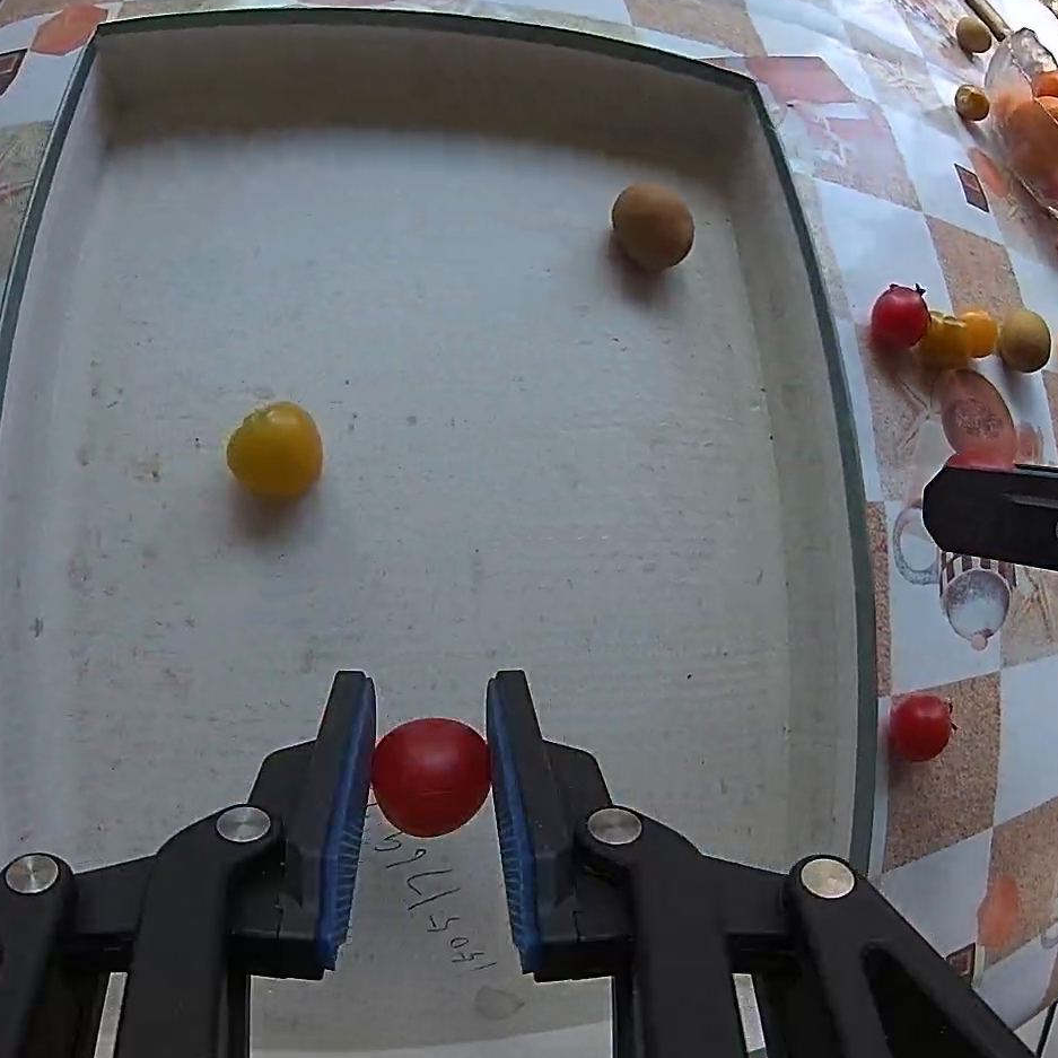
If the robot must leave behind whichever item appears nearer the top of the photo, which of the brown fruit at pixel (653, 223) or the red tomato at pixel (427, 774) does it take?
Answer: The red tomato
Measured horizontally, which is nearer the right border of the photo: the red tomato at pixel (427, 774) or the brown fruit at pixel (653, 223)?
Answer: The brown fruit
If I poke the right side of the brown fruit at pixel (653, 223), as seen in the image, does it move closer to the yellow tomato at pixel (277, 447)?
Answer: Yes
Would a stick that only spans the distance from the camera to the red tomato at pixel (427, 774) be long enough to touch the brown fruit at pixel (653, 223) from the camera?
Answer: No
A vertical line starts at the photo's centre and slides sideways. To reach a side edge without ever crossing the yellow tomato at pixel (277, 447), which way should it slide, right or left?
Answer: Right
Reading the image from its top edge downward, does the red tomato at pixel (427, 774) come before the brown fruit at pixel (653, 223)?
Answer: No
